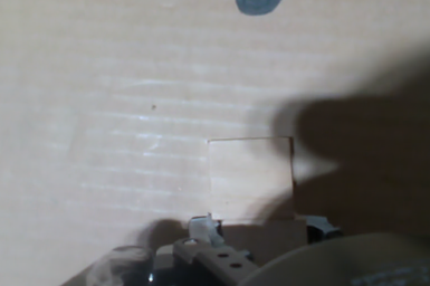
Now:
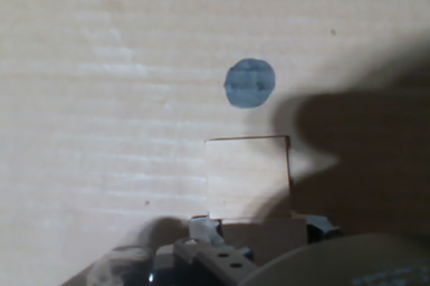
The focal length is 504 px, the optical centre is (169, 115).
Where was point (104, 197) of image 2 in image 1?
[111, 101]
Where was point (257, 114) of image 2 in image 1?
[266, 21]
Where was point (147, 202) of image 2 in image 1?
[154, 107]
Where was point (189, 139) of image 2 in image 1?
[197, 45]
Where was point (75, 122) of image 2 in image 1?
[84, 27]
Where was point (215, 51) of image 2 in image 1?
out of view
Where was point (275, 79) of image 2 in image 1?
out of view
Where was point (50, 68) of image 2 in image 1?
out of view
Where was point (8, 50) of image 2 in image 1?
out of view
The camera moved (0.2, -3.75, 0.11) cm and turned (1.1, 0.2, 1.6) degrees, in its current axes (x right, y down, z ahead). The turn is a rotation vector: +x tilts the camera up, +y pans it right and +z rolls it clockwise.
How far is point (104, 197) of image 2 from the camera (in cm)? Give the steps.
Same point in image 1: (111, 101)
Lens distortion: small
Without the rotation = (111, 101) rotated by (-1.1, -0.2, -1.6) degrees = (109, 112)
Shift in y = 112 − 197 = -85 px
Pixels from centre = 112 − 115 = -3 px
Depth = (focal length × move down − pixels from centre × move ahead) / shift = (504 × (-3.75) − (-3) × 0.11) / (-85) = (-1890 − (-0.33)) / (-85) = -1889.67 / (-85) = 22.2 cm
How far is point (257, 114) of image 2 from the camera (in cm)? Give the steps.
Same point in image 1: (266, 21)
Lens distortion: small
Without the rotation = (266, 21) rotated by (-1.1, -0.2, -1.6) degrees = (261, 28)
Shift in y = 28 − 114 = -86 px
Pixels from centre = 28 − 115 = -87 px
Depth = (focal length × move down − pixels from centre × move ahead) / shift = (504 × (-3.75) − (-87) × 0.11) / (-86) = (-1890 − (-9.57)) / (-86) = -1880.43 / (-86) = 21.9 cm
